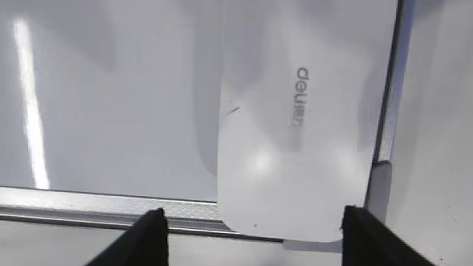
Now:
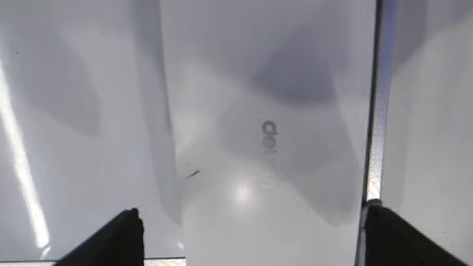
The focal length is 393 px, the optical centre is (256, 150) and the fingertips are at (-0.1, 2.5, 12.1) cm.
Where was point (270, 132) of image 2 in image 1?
[303, 77]
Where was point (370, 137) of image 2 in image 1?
[386, 98]
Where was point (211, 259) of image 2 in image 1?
[240, 194]
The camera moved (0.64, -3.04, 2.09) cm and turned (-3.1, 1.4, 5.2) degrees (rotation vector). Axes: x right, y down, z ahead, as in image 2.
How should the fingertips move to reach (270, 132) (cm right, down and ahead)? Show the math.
In image 1: (303, 77)
Lens distortion: small
Without the rotation = (303, 77) rotated by (3.1, -1.4, -5.2) degrees = (286, 51)
Shift in y = 51 - 132 = -81 px
Pixels from centre = 51 - 150 = -99 px
Depth = (focal length * move down - pixels from centre * move ahead) / shift = (393 * (-3.04) - (-99) * 2.09) / (-81) = (-1194.72 - (-206.91)) / (-81) = -987.81 / (-81) = 12.2 cm
Right of the camera = (x - centre x) * depth / focal length = (270 - 256) * 12.2 / 393 = 0.4 cm
Down from the camera = (y - centre y) * depth / focal length = (132 - 150) * 12.2 / 393 = -0.6 cm
From the fingertips = (right, down, depth) - fingertips = (0.4, -0.6, 12.2) - (-0.1, 2.5, 12.1) = (0.5, -3.1, 0.1) cm
Is that point where the fingertips would close? no
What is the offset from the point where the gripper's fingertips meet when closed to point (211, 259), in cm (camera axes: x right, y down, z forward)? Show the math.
In image 1: (240, 194)
Lens distortion: small
Without the rotation = (240, 194) rotated by (3.1, -1.4, -5.2) degrees = (234, 174)
Shift in y = 174 - 259 = -85 px
Pixels from centre = 174 - 150 = 24 px
Depth = (focal length * move down - pixels from centre * move ahead) / shift = (393 * (-3.04) - 24 * 2.09) / (-85) = (-1194.72 - 50.16) / (-85) = -1244.88 / (-85) = 14.6 cm
Right of the camera = (x - centre x) * depth / focal length = (211 - 256) * 14.6 / 393 = -1.7 cm
Down from the camera = (y - centre y) * depth / focal length = (259 - 150) * 14.6 / 393 = 4.0 cm
From the fingertips = (right, down, depth) - fingertips = (-1.7, 4.0, 14.6) - (-0.1, 2.5, 12.1) = (-1.6, 1.5, 2.5) cm
Is that point where the fingertips would close? no
